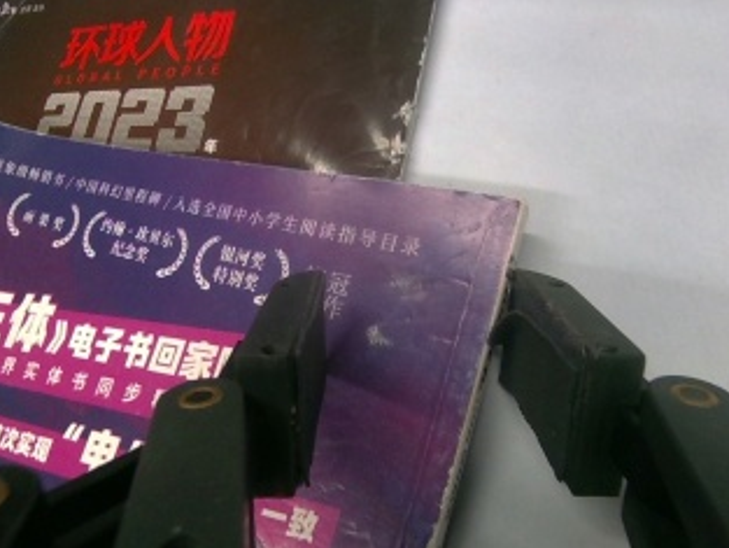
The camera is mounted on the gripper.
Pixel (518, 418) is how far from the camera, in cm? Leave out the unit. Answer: 10.5
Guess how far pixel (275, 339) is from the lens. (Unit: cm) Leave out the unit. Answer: 7.4
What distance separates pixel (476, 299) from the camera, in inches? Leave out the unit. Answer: 3.6
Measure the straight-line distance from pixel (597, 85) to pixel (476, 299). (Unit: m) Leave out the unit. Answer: 0.065
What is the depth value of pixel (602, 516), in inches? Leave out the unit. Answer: 3.8
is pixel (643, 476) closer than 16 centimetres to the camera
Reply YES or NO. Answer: YES.
